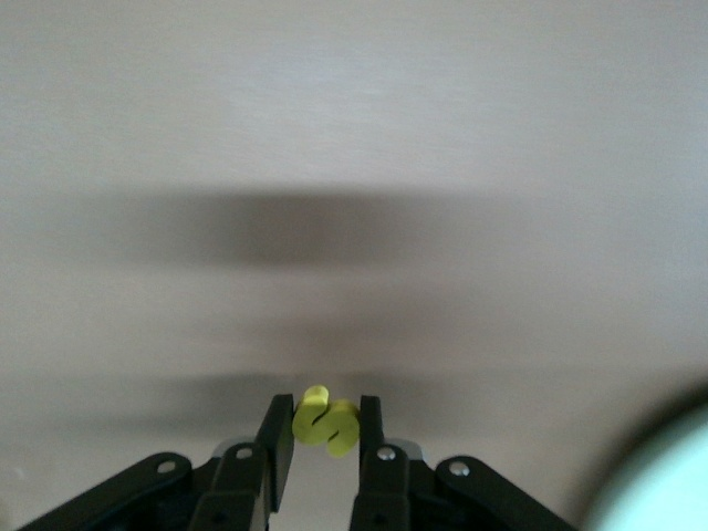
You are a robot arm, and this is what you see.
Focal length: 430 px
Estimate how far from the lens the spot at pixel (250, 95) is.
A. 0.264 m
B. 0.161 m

B.

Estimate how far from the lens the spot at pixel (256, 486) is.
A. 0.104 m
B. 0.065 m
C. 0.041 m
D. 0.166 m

A.

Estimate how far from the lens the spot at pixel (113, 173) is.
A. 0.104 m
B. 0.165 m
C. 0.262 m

B.

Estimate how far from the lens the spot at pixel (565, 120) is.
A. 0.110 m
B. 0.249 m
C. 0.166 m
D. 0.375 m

C.

